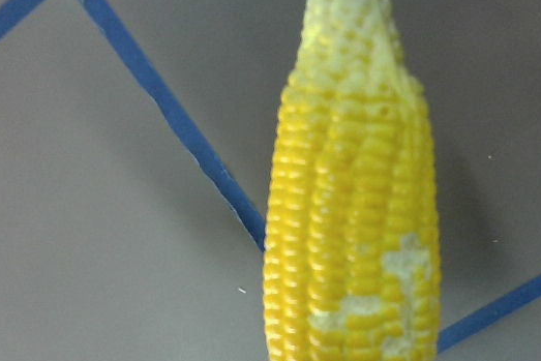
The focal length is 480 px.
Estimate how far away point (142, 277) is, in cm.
22.1
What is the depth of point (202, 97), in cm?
20.1
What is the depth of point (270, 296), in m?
0.125
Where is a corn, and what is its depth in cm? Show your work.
Pixel: (352, 276)
Edges: (267, 235), (437, 235)
Apparent size = 437 - 267 = 170 px
Physical size ≈ 4.4 cm
Distance = focal length · physical size / apparent size = 480 · 4.4 / 170 = 12.4 cm
